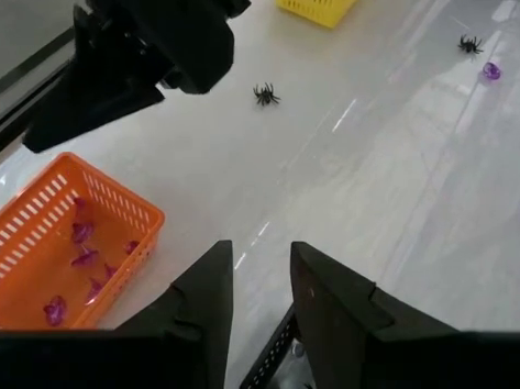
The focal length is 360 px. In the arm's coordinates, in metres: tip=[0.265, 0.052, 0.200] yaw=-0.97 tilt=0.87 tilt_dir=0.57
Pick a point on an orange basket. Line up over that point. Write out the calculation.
Orange basket: at (30, 252)
Where the gripper would land: (235, 343)
Gap right in the picture ≈ -0.181 m
Gap up in the picture ≈ 0.073 m
Picture right, in the arm's axes = (cos(yaw), sin(yaw)) = (cos(-0.97), sin(-0.97)) = (0.565, -0.825)
Picture up, in the arm's axes = (-sin(yaw), cos(yaw)) = (0.825, 0.565)
Move = gap right · picture right + gap up · picture up = -0.181 · (0.565, -0.825) + 0.073 · (0.825, 0.565) = (-0.042, 0.191) m
Goal = tip + move = (0.265, 0.052) + (-0.042, 0.191) = (0.223, 0.243) m
Distance to move = √((-0.042)² + 0.191²) = 0.196 m
Lined up already (within 0.02 m)? 0.196 ≥ 0.02, so no
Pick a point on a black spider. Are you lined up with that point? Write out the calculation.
Black spider: at (265, 97)
Where the gripper would land: (235, 343)
Gap right in the picture ≈ 0.036 m
Gap up in the picture ≈ 0.261 m
Picture right, in the arm's axes = (cos(yaw), sin(yaw)) = (cos(-0.97), sin(-0.97)) = (0.565, -0.825)
Picture up, in the arm's axes = (-sin(yaw), cos(yaw)) = (0.825, 0.565)
Move = gap right · picture right + gap up · picture up = 0.036 · (0.565, -0.825) + 0.261 · (0.825, 0.565) = (0.236, 0.118) m
Goal = tip + move = (0.265, 0.052) + (0.236, 0.118) = (0.501, 0.170) m
Distance to move = √(0.236² + 0.118²) = 0.264 m
Lined up (within 0.02 m)? 0.264 ≥ 0.02, so no
